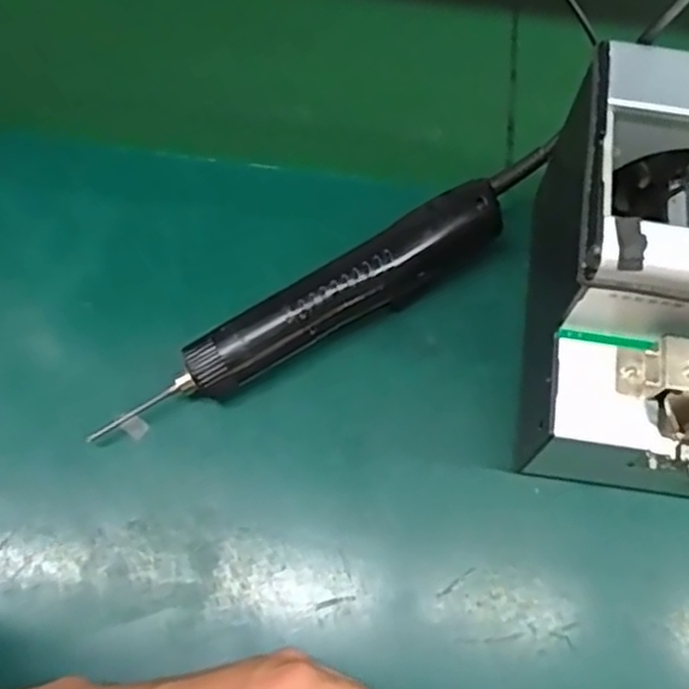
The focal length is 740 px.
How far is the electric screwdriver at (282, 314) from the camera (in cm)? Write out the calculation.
Edge pixels: (87, 440), (498, 193)
Physical size across the view ~ 27.4 cm
Apparent size = sqrt((498 - 87)**2 + (440 - 193)**2) = 480 px
Depth = focal length * physical size / apparent size = 740 * 27.4 / 480 = 42.2 cm
